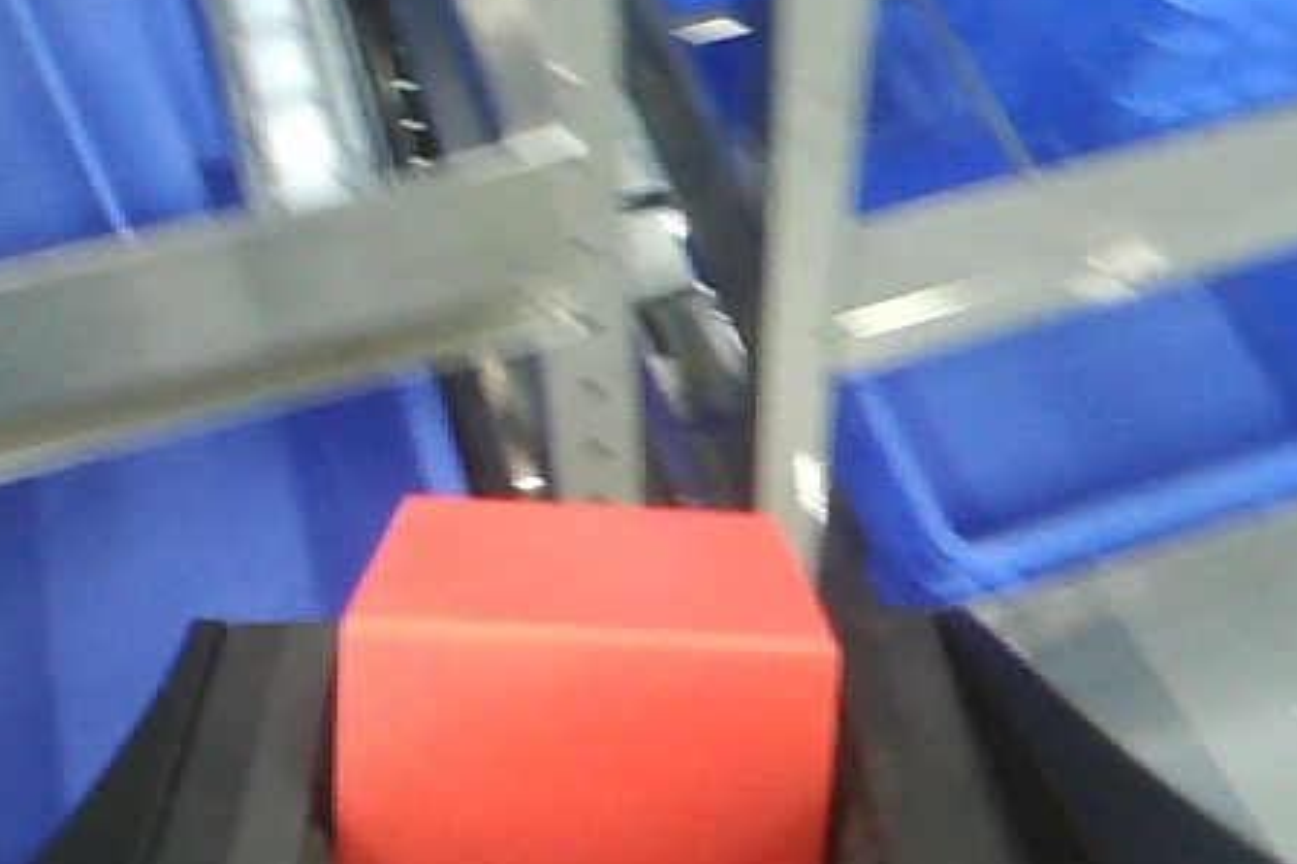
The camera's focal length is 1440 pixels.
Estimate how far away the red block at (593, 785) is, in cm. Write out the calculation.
Real size ≈ 3.2 cm
Opposite edges: (338, 785), (830, 785)
Apparent size = 830 - 338 = 492 px
Depth = focal length · real size / apparent size = 1440 · 3.2 / 492 = 9.4 cm
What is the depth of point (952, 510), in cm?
103.1
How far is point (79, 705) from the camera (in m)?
0.906
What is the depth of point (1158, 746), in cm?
124.7
